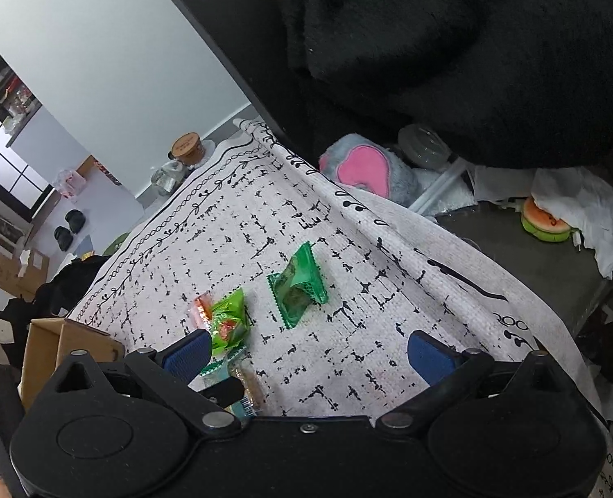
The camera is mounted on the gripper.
As for the spot at pixel (518,237) and the spot at pixel (73,215), the farther away is the spot at pixel (73,215).
Out of the spot at pixel (244,329) and the spot at pixel (397,415), closest to the camera is the spot at pixel (397,415).
Of the two, the spot at pixel (437,121) and the spot at pixel (504,176), the farther is the spot at pixel (504,176).
The image puts the spot at pixel (248,389) at a depth of 23.4 cm.
